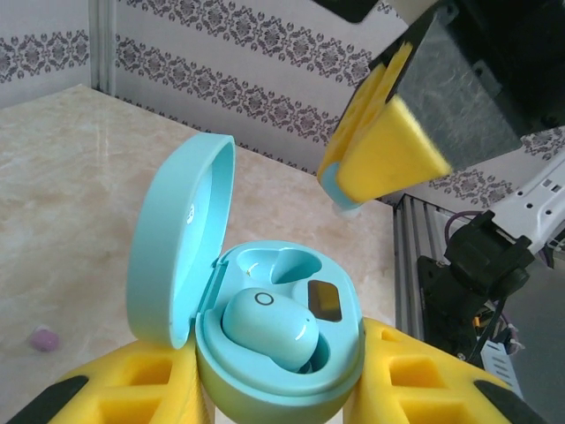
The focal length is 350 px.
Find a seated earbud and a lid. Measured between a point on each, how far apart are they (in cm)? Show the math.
Seated earbud: pixel (263, 321), depth ≈ 7.1 cm
Lid: pixel (179, 233), depth ≈ 5.6 cm
Difference across the image ≈ 2.3 cm
Depth difference = 7.1 − 5.6 = 1.5 cm
Straight-line distance = √(difference across the image² + depth difference²) = √(2.3² + 1.5²) = 2.7 cm
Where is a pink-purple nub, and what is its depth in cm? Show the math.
Location: (44, 340)
Edge pixels: (31, 334), (57, 346)
Span in pixels = √((57 − 31)² + (346 − 334)²) = 29 px
Real span ≈ 2.4 cm
Depth = focal length × real span / span in pixels = 350 × 2.4 / 29 = 29.0 cm
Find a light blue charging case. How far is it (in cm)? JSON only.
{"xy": [163, 252], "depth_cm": 5.6}
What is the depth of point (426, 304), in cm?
48.3
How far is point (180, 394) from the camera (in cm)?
5.9
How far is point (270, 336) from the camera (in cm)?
6.9
